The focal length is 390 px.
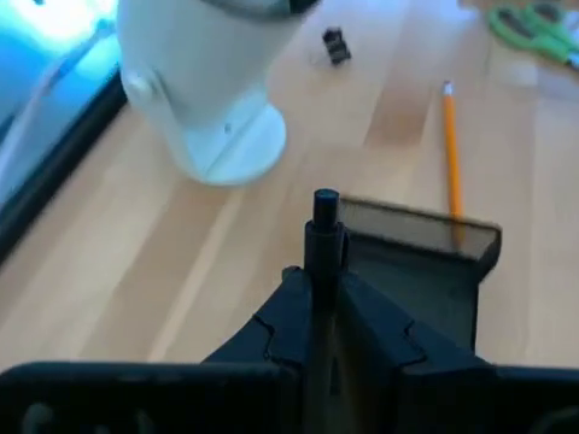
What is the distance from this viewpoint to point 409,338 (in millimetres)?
66

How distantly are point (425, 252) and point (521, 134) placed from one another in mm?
158

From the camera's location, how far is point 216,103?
0.870 ft

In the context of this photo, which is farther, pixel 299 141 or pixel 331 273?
pixel 299 141

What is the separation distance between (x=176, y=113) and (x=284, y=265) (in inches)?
5.15

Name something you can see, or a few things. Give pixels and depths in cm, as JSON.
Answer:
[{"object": "pen", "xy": [326, 207], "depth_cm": 9.7}]

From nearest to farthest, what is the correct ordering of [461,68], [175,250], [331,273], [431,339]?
1. [431,339]
2. [331,273]
3. [175,250]
4. [461,68]

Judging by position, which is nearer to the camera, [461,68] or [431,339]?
[431,339]

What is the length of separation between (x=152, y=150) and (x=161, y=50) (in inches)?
5.40

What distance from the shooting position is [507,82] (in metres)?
0.372

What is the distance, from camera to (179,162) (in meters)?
0.311

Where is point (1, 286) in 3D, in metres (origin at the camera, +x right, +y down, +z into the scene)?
(-0.213, 0.051, 0.284)

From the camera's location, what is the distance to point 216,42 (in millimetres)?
216

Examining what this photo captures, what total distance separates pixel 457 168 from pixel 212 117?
19.9 cm

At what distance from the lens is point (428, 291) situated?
260 millimetres

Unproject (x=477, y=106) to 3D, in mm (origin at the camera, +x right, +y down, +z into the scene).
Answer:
(171, -101, 357)

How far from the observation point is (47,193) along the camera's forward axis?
32.4 centimetres

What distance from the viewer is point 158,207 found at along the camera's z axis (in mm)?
316
